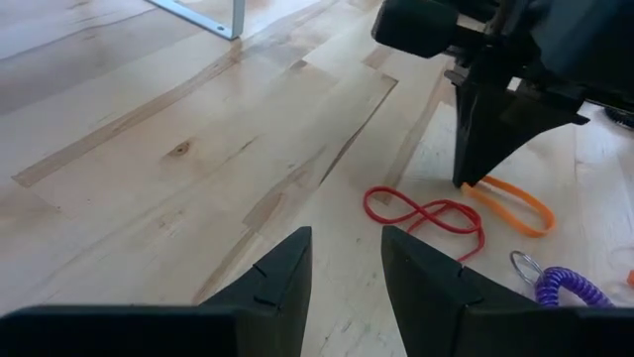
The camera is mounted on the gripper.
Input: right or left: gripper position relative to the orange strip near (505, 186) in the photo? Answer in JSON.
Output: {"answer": "left"}
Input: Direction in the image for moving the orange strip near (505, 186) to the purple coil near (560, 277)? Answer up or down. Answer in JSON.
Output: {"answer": "down"}
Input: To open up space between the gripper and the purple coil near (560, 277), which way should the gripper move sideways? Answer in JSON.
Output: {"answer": "left"}
